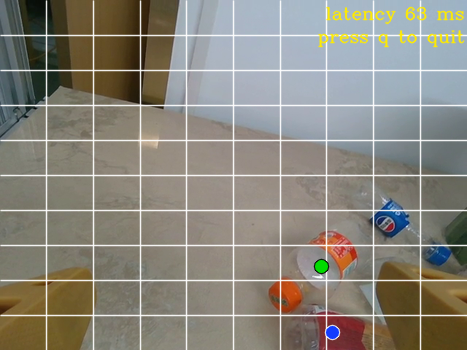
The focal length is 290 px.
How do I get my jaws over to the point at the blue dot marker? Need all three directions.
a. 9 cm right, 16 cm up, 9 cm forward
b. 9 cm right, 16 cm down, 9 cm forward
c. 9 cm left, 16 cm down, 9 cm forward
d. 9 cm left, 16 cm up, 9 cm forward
b. 9 cm right, 16 cm down, 9 cm forward
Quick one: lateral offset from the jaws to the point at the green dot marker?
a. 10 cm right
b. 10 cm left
a. 10 cm right
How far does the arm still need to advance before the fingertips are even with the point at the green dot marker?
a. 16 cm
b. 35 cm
a. 16 cm
